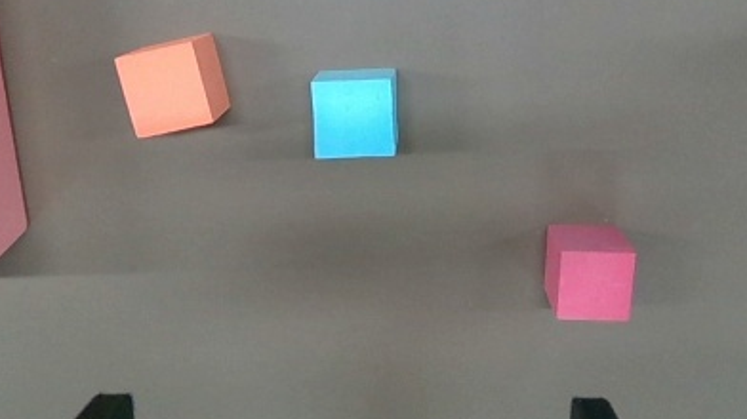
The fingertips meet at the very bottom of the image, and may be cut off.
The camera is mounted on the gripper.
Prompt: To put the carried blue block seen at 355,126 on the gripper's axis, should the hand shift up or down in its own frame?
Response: up

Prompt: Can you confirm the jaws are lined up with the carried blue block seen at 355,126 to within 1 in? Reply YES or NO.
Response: NO

